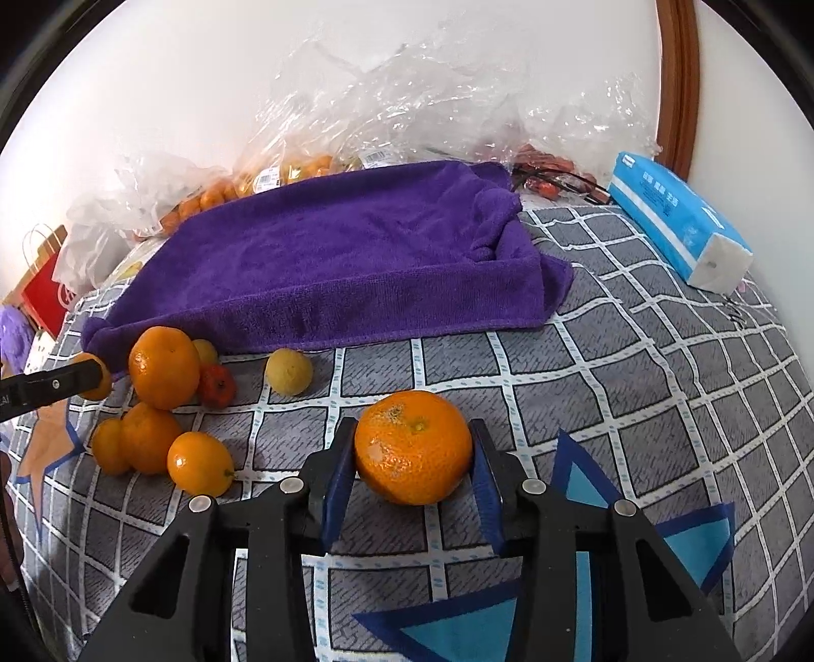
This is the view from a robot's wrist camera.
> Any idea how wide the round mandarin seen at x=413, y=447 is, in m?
0.039 m
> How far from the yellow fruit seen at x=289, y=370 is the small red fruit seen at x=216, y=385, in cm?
4.6 cm
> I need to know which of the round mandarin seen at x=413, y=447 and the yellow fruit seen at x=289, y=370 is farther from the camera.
The yellow fruit
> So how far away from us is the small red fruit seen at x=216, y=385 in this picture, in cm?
14.3 cm
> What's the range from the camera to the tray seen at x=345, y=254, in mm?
229 mm
